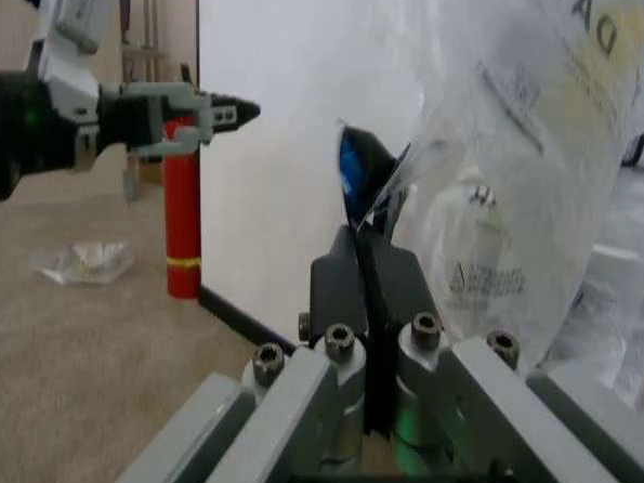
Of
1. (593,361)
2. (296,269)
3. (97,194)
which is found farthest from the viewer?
(97,194)

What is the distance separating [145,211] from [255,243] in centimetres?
115.1

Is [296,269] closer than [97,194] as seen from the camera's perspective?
Yes

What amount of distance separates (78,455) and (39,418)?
123 mm

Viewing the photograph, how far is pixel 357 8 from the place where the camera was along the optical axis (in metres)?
0.612

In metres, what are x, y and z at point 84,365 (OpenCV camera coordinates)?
(-0.515, 0.202, 0.752)

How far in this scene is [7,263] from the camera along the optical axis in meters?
1.126

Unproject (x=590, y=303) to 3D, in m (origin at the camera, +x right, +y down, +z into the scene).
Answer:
(0.324, 0.056, 0.421)

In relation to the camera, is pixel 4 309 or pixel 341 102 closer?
pixel 341 102

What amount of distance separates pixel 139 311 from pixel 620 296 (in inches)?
40.51

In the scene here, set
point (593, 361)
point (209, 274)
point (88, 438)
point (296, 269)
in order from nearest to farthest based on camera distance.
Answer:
point (593, 361)
point (88, 438)
point (296, 269)
point (209, 274)

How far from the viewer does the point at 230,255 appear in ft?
2.996

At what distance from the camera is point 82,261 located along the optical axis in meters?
1.114

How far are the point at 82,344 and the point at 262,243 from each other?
45.6cm

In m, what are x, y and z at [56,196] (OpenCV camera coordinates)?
(-1.341, -0.170, 1.748)

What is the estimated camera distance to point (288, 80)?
727mm

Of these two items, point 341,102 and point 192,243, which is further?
point 192,243

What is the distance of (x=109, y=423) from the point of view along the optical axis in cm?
62.7

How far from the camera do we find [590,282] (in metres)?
0.421

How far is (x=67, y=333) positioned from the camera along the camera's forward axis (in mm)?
842

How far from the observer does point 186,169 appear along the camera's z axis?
979 mm

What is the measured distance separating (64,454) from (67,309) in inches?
18.73

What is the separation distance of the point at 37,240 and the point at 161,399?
39.63 inches
